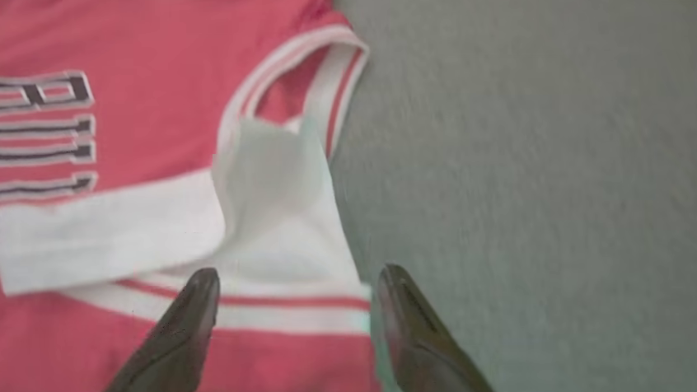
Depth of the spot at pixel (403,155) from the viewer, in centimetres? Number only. 20.7
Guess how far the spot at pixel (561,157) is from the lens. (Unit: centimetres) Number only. 21.9
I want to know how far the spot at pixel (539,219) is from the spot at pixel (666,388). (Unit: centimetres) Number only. 8.5
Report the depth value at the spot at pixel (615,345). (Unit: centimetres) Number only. 17.6
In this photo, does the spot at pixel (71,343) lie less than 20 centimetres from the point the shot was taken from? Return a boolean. true
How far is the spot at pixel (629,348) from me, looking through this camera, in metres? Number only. 0.177
